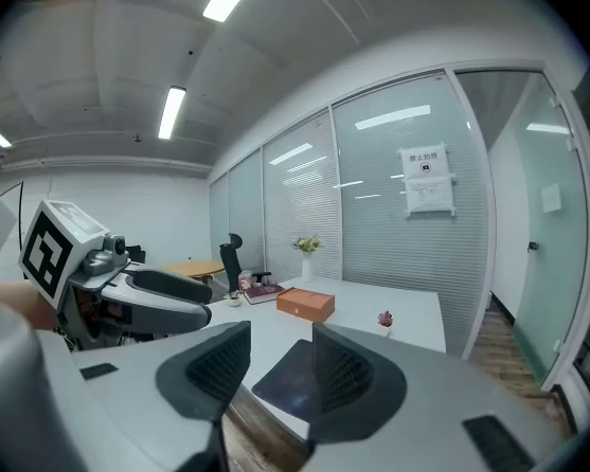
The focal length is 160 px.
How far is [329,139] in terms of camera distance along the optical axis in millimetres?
1383

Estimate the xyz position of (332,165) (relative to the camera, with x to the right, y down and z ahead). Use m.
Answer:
(0.342, -0.643, 1.391)

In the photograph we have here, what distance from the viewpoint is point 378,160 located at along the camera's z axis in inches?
44.54

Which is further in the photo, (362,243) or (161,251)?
(161,251)

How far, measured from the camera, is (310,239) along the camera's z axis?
116.6cm

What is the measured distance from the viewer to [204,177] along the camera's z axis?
3457mm

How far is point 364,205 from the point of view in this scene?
1.235m

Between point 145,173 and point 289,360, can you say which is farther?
point 145,173

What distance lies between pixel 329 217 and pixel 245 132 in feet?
6.919

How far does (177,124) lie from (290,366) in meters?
4.076

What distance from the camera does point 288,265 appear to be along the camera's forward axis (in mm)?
1802

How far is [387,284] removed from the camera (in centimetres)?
112.8

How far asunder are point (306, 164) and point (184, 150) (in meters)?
3.200

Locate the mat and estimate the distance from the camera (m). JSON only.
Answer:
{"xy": [287, 387], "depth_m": 0.289}

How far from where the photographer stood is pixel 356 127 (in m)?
1.211

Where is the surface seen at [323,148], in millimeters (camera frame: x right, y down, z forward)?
(282, -839, 1434)

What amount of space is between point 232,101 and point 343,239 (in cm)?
302.8

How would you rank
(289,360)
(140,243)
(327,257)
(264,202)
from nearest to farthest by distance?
(289,360) < (327,257) < (264,202) < (140,243)
